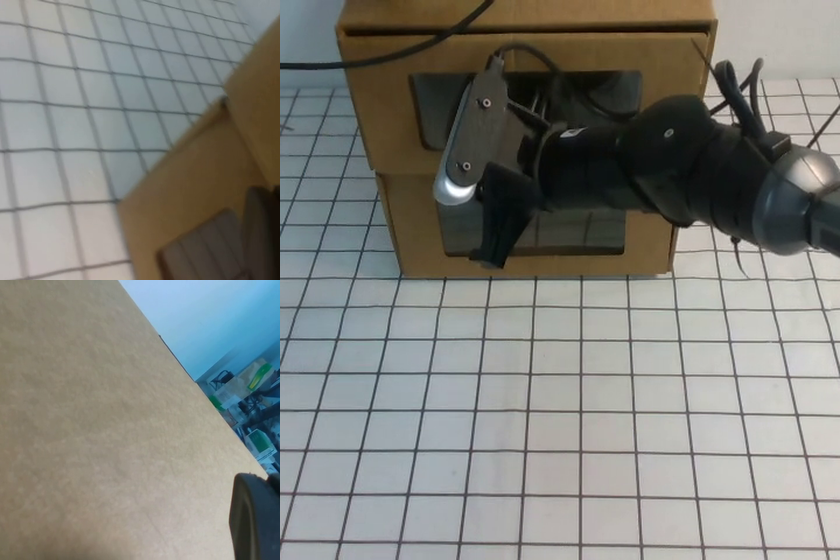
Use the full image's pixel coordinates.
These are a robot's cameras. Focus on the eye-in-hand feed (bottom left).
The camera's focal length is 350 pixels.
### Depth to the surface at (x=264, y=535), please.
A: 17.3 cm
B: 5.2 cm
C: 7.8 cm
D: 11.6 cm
C

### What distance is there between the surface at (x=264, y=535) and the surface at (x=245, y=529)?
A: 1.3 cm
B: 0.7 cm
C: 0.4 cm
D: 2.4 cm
D

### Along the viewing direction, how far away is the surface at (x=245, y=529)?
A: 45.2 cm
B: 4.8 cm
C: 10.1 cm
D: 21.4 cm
C

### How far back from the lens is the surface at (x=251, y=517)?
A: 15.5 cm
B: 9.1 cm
B

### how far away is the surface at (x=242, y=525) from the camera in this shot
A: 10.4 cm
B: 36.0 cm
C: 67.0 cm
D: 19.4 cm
A

